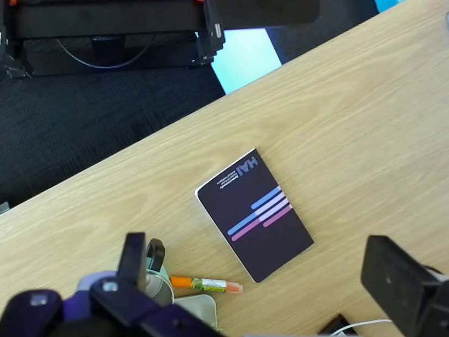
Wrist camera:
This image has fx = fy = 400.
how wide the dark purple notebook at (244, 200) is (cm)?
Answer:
13.1cm
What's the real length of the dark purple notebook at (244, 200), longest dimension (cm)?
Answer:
20.6cm
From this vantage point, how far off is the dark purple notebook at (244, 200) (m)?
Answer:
0.701m
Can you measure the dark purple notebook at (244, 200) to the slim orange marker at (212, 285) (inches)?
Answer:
6.3in
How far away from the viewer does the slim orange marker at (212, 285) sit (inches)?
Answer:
28.0in
